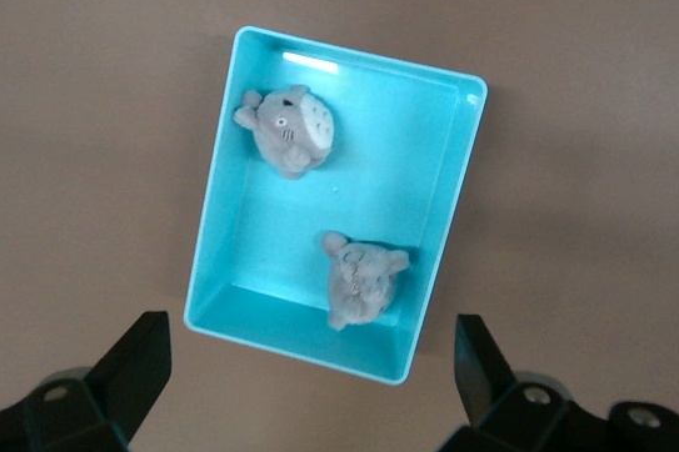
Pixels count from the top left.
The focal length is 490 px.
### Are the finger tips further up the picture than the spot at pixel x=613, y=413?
Yes.

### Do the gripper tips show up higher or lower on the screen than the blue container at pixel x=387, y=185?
In the photo, the gripper tips appear lower than the blue container at pixel x=387, y=185.

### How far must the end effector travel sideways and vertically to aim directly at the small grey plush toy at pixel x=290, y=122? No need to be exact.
Correction is 4 cm to the left and 7 cm up.

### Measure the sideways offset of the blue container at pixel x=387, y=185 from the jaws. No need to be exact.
6 cm to the right, roughly.

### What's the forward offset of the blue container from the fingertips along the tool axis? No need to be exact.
Looks like 41 cm.

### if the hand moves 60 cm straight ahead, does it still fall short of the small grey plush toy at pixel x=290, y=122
No

